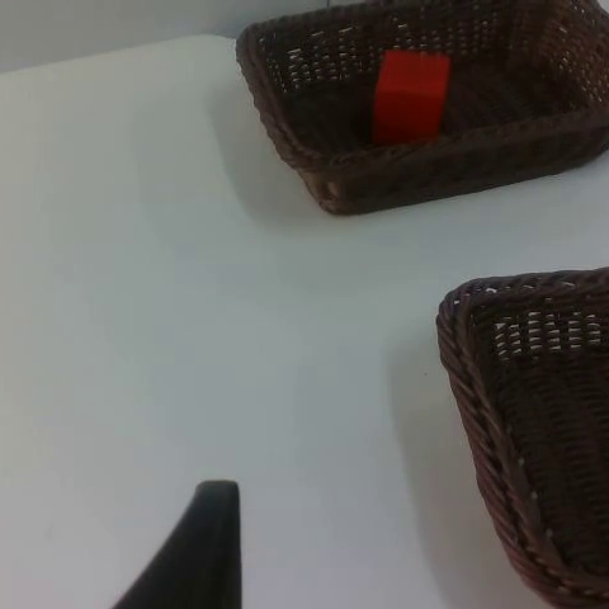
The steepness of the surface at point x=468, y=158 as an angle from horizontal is 66 deg.
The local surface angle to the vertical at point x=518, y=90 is 89 deg.
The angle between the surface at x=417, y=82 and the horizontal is 3 deg.
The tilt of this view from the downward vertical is 41 deg.
